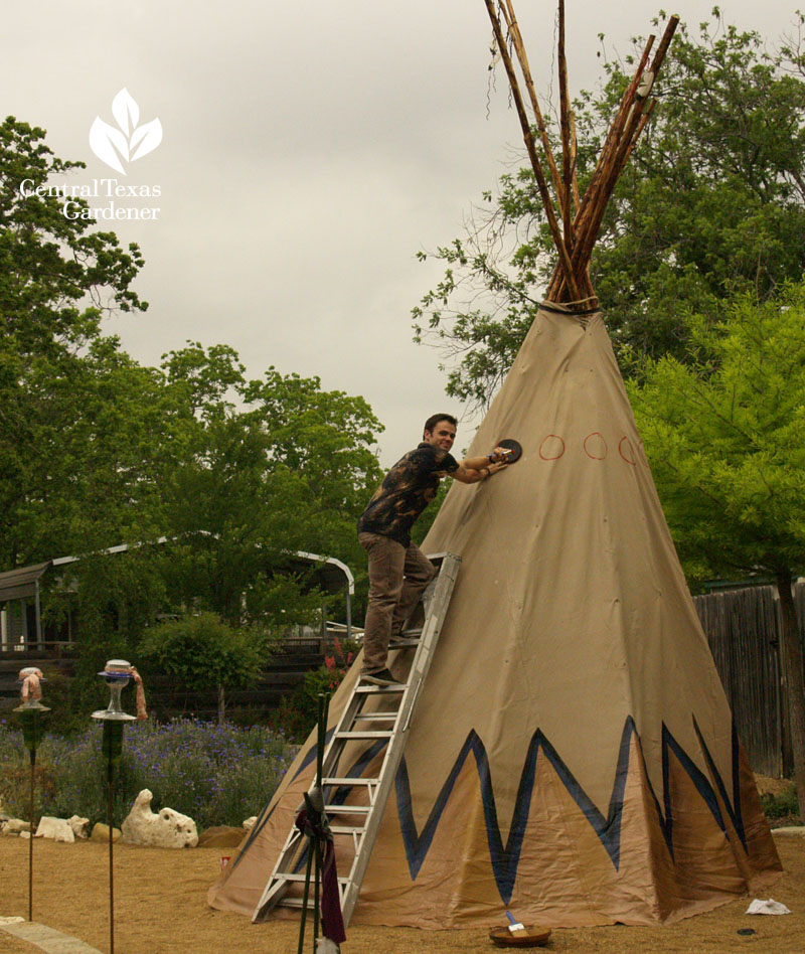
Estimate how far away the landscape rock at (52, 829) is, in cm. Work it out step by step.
Edges: (35, 831), (75, 839)
Real size: about 35.7 cm
Apparent size = sqrt((75 - 35)^2 + (839 - 831)^2) = 41 px
Focal length: about 1100 px
Distance = focal length * real size / apparent size = 1100 * 35.7 / 41 = 957.8 cm
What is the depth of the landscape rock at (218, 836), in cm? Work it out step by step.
Edges: (199, 836), (243, 838)
Real size: about 37.2 cm
Apparent size = sqrt((243 - 199)^2 + (838 - 836)^2) = 44 px
Distance = focal length * real size / apparent size = 1100 * 37.2 / 44 = 930.0 cm
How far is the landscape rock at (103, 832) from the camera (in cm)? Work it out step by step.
Edges: (91, 831), (121, 837)
Real size: about 27.1 cm
Apparent size = sqrt((121 - 91)^2 + (837 - 831)^2) = 31 px
Distance = focal length * real size / apparent size = 1100 * 27.1 / 31 = 961.6 cm
